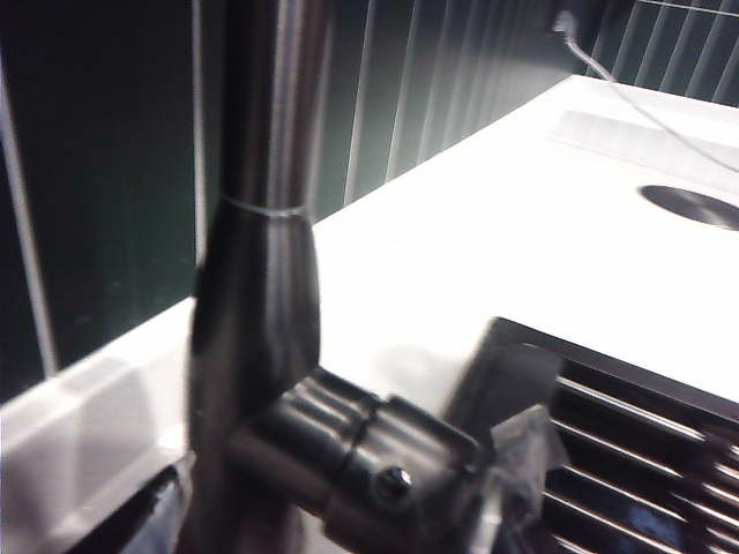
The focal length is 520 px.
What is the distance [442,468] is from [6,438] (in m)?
0.14

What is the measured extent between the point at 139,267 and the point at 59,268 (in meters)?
0.04

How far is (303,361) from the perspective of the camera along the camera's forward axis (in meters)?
0.15

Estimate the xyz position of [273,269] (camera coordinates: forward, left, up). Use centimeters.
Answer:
(13.6, 2.8, 0.2)

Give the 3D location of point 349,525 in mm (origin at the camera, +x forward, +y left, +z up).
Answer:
(136, 8, -64)

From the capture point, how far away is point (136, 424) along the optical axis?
0.719ft

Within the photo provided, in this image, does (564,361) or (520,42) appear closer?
(564,361)

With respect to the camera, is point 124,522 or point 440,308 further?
point 440,308

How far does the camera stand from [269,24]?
0.11 m

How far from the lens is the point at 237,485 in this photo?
0.531 ft

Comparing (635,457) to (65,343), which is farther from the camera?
(635,457)

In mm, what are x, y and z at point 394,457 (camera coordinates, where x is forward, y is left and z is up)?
(135, -4, -46)

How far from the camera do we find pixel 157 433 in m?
0.23

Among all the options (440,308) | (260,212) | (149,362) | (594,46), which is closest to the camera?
(260,212)

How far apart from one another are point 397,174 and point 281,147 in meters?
0.34

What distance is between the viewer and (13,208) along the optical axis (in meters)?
0.15

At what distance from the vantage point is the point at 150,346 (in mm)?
219

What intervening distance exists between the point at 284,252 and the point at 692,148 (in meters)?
1.25

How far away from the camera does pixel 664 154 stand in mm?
1038

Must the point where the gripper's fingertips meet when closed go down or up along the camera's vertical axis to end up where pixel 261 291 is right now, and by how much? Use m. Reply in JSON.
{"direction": "up", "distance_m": 0.034}

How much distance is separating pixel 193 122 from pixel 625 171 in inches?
32.77

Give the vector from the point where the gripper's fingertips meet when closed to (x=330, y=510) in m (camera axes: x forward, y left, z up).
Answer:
(0.044, 0.004, -0.023)

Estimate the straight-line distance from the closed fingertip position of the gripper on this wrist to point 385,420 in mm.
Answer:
48

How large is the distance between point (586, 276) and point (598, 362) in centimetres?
15.3

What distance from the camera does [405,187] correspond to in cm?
46.7

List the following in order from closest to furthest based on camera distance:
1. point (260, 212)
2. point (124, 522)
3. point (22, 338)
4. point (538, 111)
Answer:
point (124, 522), point (260, 212), point (22, 338), point (538, 111)

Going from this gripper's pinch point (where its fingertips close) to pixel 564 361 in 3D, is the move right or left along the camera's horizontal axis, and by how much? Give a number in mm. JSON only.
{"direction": "right", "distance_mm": 131}
